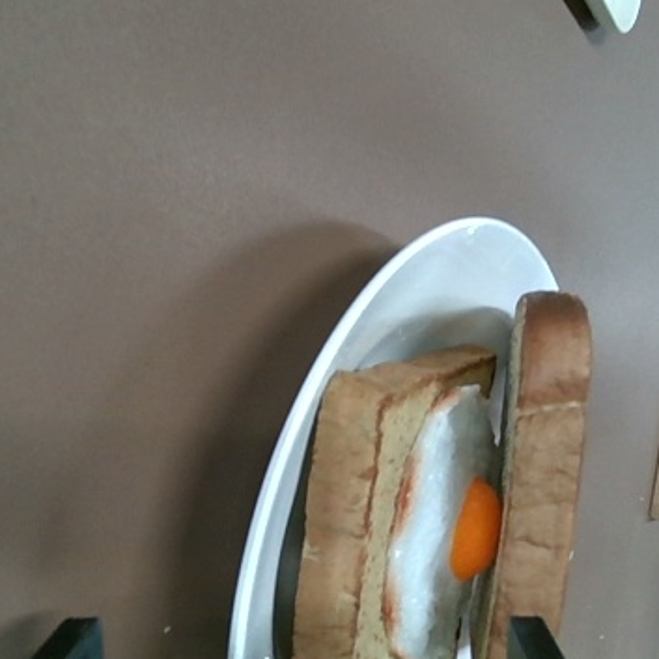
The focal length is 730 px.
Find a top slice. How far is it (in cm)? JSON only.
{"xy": [534, 523], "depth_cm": 20.0}
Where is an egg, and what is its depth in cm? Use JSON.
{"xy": [443, 523], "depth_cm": 21.4}
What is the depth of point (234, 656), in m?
0.152
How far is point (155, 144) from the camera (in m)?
0.163
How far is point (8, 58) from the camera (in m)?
0.134
